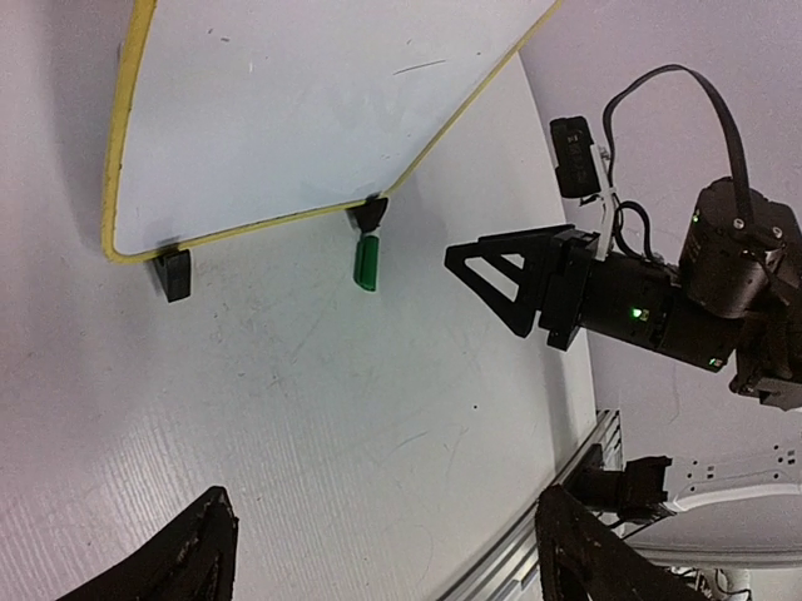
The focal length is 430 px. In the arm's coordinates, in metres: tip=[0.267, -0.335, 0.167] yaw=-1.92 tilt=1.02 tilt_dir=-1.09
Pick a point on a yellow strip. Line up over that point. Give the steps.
Yellow strip: pixel (107, 228)
Where the gripper would land: (168, 437)
Offset right in the image ≈ -0.053 m
Offset up in the image ≈ 0.090 m
Image right, in the arm's axes = (cos(yaw), sin(yaw)) = (cos(-1.92), sin(-1.92)) = (-0.342, -0.940)
Image up, in the arm's axes = (-sin(yaw), cos(yaw)) = (0.940, -0.342)
Move = offset right × image right + offset up × image up = -0.053 × (-0.342, -0.940) + 0.090 × (0.940, -0.342) = (0.103, 0.019) m
Goal = tip + move = (0.267, -0.335) + (0.103, 0.019) = (0.370, -0.316) m
Distance to move = √(0.103² + 0.019²) = 0.105 m
Lined up before the move (within 0.02 m)? 0.105 ≥ 0.02, so no
